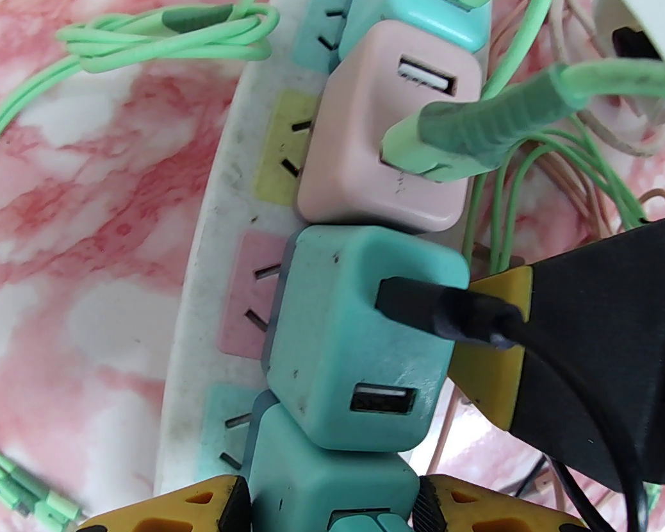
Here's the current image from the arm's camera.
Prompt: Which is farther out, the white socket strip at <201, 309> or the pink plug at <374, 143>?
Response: In this photo, of the white socket strip at <201, 309> and the pink plug at <374, 143>, the more distant one is the white socket strip.

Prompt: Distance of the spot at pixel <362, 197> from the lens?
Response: In camera coordinates, the spot at pixel <362, 197> has a depth of 8 cm.

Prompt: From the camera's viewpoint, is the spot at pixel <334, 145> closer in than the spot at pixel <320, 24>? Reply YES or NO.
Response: YES.

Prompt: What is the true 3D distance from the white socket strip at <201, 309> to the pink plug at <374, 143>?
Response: The direct distance between the white socket strip at <201, 309> and the pink plug at <374, 143> works out to 6 cm.

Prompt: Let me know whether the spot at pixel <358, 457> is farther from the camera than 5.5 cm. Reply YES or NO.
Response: YES.

